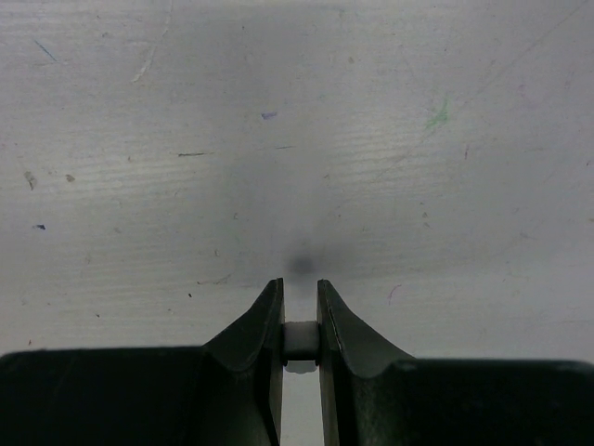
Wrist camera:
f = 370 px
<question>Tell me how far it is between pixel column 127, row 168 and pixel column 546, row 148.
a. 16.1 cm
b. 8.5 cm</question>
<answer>a. 16.1 cm</answer>
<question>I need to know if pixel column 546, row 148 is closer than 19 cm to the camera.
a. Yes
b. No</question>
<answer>a. Yes</answer>
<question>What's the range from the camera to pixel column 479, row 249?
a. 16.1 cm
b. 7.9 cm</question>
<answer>a. 16.1 cm</answer>
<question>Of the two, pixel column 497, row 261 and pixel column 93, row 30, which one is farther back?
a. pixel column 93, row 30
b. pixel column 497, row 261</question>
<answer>b. pixel column 497, row 261</answer>
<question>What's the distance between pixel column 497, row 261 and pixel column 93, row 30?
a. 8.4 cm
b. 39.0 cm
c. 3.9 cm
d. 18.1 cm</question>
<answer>d. 18.1 cm</answer>
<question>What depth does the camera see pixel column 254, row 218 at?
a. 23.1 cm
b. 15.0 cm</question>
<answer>b. 15.0 cm</answer>
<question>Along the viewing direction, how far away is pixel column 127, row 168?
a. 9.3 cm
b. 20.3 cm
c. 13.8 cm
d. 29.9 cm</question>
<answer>c. 13.8 cm</answer>
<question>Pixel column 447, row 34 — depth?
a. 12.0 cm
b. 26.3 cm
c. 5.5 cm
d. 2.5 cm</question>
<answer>a. 12.0 cm</answer>
